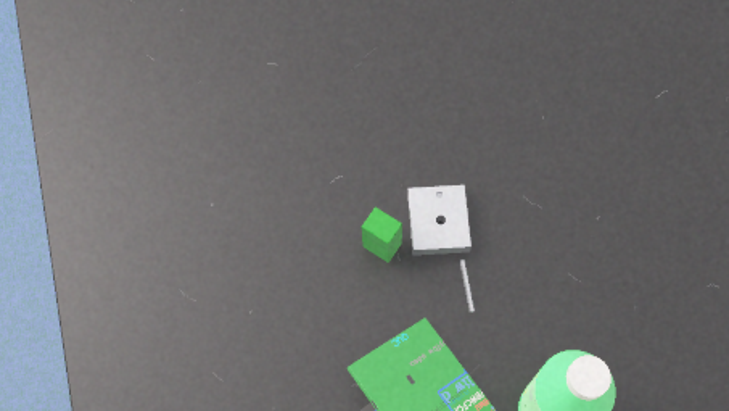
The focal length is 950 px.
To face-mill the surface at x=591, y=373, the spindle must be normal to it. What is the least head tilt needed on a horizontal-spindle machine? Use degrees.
90 degrees
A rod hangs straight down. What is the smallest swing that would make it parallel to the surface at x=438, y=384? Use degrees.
70 degrees
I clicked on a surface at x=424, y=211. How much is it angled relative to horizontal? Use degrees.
0 degrees
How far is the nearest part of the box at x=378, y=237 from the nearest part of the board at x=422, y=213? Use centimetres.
1.0 cm
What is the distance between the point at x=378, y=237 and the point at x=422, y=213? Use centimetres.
7.0 cm
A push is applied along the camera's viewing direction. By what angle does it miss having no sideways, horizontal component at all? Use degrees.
20 degrees
